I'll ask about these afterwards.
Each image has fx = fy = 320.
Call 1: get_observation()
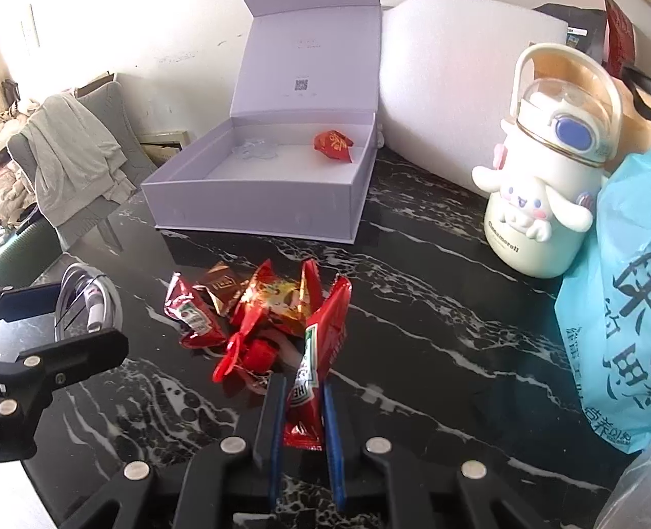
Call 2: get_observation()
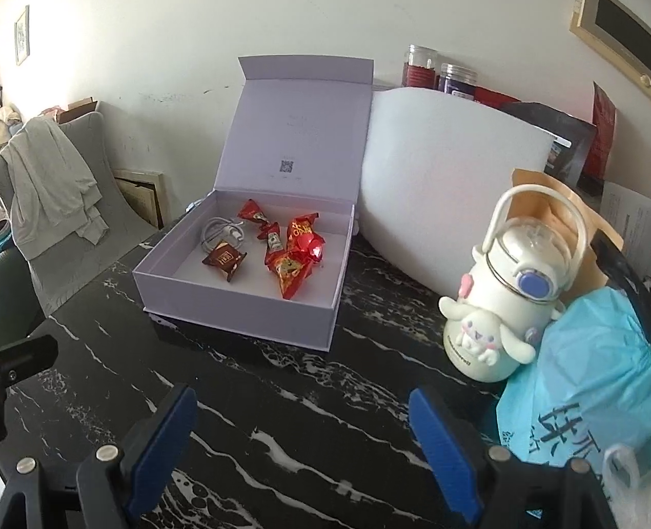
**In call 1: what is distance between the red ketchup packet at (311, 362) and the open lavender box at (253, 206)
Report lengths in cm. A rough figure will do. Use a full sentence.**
Between the red ketchup packet at (311, 362) and the open lavender box at (253, 206), the distance is 20 cm.

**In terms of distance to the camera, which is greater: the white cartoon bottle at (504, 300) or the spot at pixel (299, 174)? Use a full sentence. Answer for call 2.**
Of the white cartoon bottle at (504, 300) and the spot at pixel (299, 174), the more remote from the camera is the spot at pixel (299, 174).

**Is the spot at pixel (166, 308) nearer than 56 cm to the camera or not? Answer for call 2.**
yes

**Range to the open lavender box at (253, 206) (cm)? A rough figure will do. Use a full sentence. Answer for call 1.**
The z-distance from the camera to the open lavender box at (253, 206) is 28 cm.

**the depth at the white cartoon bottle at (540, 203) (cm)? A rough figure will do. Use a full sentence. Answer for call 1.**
From the lens, the white cartoon bottle at (540, 203) is about 18 cm away.

